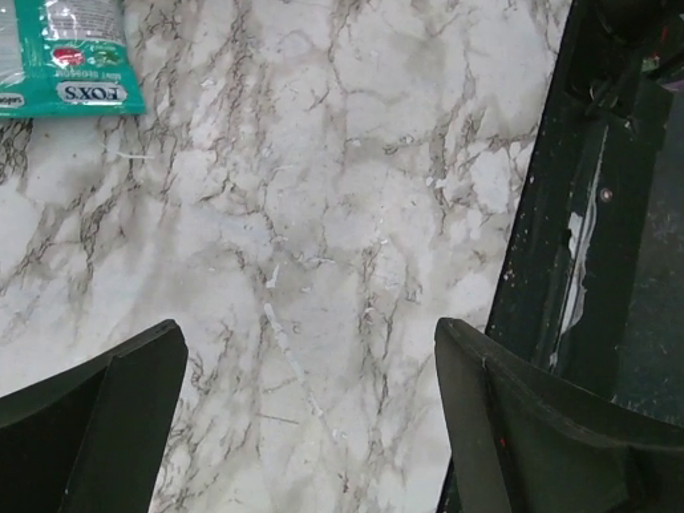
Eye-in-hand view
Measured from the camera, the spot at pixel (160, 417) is 12.7 cm away.
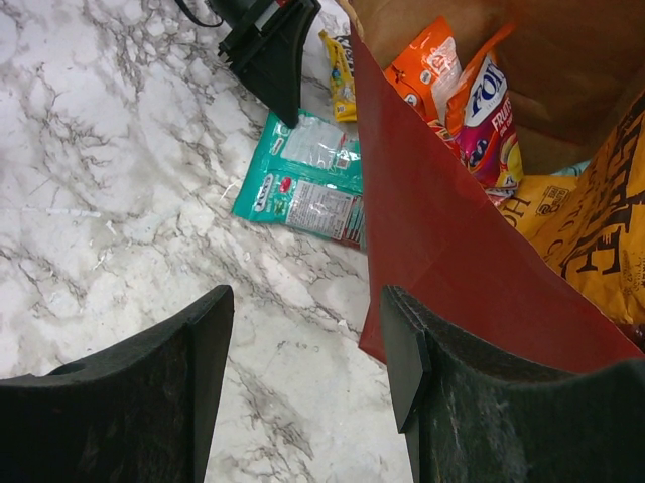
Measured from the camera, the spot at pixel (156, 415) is 7.8 cm away.
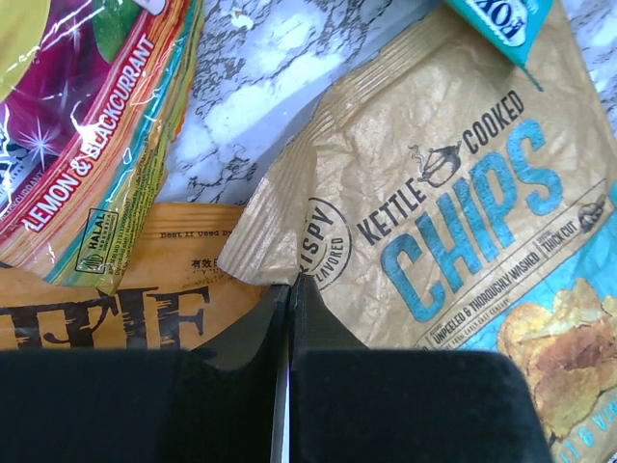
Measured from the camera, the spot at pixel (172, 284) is 15.6 cm away.
